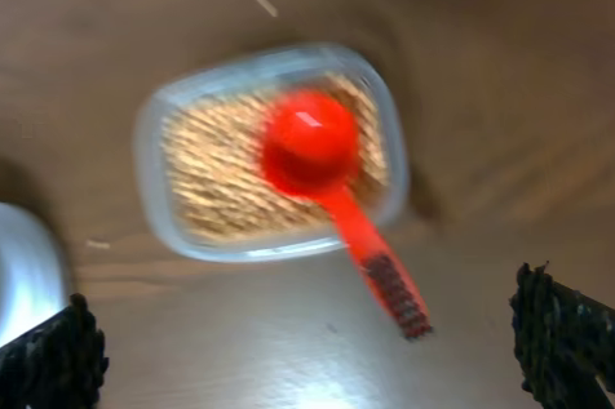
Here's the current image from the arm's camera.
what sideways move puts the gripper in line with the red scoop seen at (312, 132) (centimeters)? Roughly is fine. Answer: right by 1
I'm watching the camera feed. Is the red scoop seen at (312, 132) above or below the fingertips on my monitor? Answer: above
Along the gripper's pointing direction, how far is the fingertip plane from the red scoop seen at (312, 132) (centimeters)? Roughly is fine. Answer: 18
